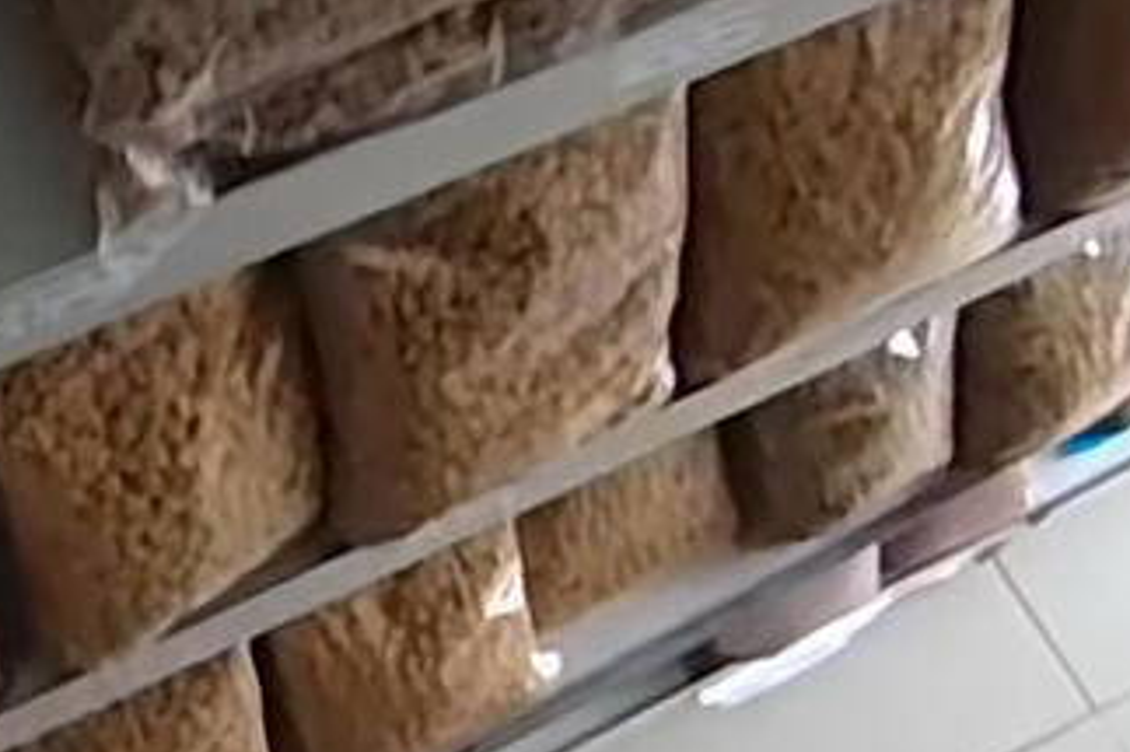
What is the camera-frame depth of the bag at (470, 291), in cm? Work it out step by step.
Edges: (682, 94), (343, 540)
Real size parallel to the image plane ≈ 21.5 cm
Apparent size = √((682 − 343)² + (540 − 94)²) = 560 px
Focal length ≈ 2040 px
Distance from the camera = focal length × real size ÷ apparent size = 2040 × 21.5 ÷ 560 = 78.3 cm
